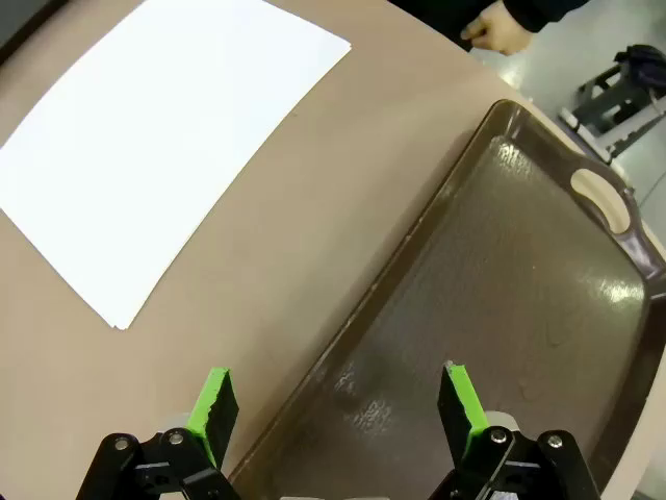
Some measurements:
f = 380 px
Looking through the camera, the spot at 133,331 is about 9 inches away.
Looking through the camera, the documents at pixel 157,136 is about 10 inches away.
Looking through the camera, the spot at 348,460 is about 9 inches away.
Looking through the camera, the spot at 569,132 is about 57 inches away.
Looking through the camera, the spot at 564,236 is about 11 inches away.
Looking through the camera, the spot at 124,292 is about 9 inches away.
